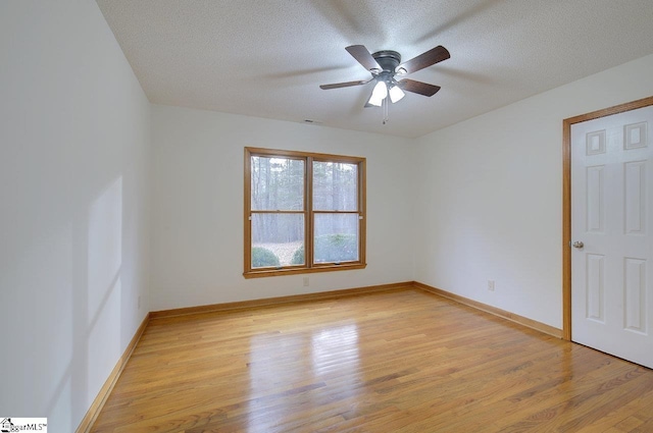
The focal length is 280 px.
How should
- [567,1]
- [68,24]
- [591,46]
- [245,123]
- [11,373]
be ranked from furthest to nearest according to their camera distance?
[245,123] → [591,46] → [567,1] → [68,24] → [11,373]

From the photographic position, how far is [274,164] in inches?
161

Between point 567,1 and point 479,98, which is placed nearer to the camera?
point 567,1

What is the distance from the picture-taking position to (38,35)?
1.17m

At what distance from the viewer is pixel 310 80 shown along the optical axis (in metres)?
2.84

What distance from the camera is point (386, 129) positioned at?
14.8 feet

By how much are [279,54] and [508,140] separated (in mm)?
2873

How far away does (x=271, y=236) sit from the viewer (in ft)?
13.3

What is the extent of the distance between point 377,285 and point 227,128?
129 inches

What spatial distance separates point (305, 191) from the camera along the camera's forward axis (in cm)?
426

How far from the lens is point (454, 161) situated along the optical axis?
4.22 metres

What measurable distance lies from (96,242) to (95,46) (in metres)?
1.22

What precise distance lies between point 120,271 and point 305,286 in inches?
94.1

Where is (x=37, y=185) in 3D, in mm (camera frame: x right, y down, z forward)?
(-1191, -126, 1163)

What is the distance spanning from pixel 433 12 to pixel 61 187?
7.78 feet

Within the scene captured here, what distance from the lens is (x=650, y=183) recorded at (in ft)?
7.64

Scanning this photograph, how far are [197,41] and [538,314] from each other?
13.9 feet

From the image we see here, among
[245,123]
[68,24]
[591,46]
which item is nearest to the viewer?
[68,24]

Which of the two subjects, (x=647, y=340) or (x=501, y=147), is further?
(x=501, y=147)

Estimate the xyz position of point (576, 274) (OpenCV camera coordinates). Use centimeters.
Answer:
(248, 58, 280)

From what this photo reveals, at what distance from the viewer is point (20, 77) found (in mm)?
1068

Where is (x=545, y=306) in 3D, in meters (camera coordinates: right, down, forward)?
(2.36, 0.97, 3.05)

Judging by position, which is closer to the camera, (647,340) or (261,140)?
(647,340)
